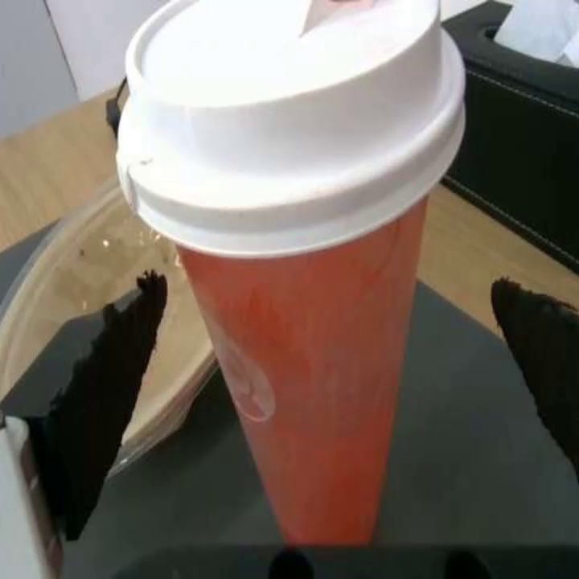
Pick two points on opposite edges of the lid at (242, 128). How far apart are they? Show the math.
True span ≈ 7.9 cm
Opposite edges: (120, 128), (462, 128)
Span in the image = 462 - 120 = 342 px
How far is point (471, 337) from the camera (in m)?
0.28
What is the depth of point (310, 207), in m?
0.07
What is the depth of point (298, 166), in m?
0.07
